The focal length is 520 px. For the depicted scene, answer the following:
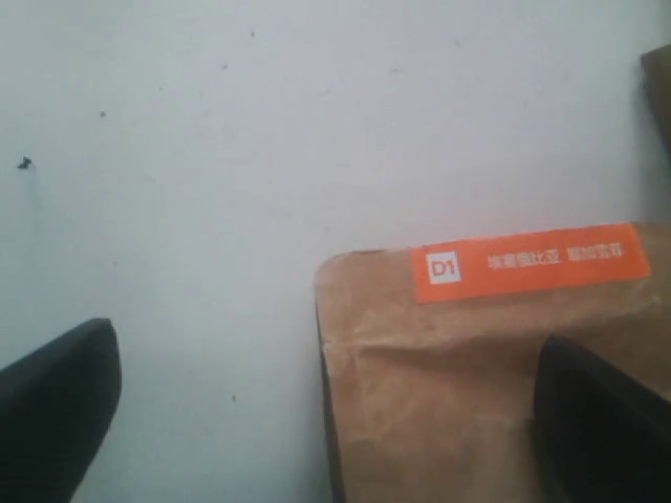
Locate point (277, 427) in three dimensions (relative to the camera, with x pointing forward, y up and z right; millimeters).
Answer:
(143, -55, -16)

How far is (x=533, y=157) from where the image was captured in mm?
159

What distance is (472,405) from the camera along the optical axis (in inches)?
4.67

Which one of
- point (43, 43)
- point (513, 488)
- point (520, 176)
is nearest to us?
point (513, 488)

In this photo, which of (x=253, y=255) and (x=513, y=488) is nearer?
(x=513, y=488)

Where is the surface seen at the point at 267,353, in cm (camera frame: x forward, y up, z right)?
(14.3, -3.5, -1.8)

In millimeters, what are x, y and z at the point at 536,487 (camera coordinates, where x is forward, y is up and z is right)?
(114, -57, 44)

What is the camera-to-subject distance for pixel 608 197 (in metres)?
0.16

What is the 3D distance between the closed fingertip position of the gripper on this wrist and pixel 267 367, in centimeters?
3.0

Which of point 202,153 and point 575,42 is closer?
point 202,153

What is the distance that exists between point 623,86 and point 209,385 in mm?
155

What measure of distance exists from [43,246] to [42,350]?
4.6 cm

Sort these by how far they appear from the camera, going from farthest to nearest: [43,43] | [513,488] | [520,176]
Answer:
[520,176] → [43,43] → [513,488]

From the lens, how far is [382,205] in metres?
0.15

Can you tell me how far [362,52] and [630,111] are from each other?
88mm

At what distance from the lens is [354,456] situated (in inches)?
4.48

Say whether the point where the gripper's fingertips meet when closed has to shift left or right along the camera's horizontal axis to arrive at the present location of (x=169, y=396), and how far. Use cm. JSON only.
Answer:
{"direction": "left", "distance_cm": 4.3}

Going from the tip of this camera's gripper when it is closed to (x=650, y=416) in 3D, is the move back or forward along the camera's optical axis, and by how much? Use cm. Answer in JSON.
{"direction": "back", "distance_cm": 3.5}

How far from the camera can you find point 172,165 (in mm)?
141

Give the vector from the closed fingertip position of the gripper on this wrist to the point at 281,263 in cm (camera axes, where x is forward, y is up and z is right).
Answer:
(2.5, 2.2, -1.4)

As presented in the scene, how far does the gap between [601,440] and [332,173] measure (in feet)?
0.30

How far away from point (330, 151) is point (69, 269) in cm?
7.7

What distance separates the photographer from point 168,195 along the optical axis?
0.462ft

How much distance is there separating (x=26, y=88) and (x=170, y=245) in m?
0.06

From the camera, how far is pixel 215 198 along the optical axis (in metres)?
0.14

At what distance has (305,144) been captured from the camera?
14.8 centimetres
